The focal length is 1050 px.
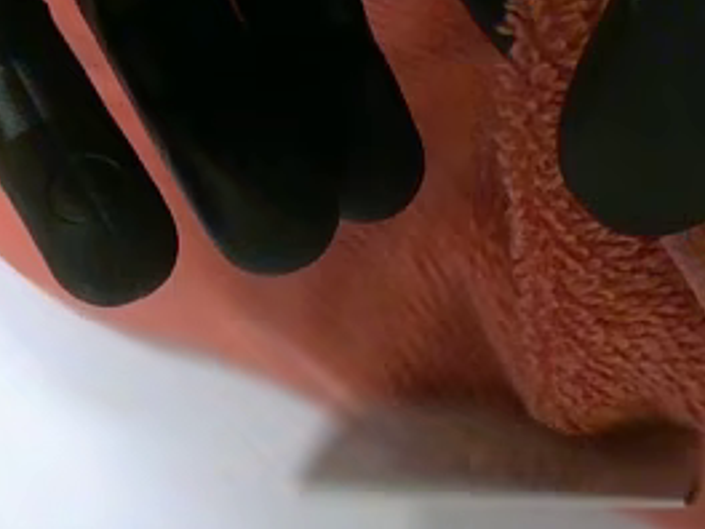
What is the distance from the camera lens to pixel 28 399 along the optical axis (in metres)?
0.242

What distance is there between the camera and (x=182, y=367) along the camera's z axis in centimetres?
22.1

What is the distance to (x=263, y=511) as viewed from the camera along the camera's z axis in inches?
8.16

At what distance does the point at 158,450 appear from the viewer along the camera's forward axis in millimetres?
221
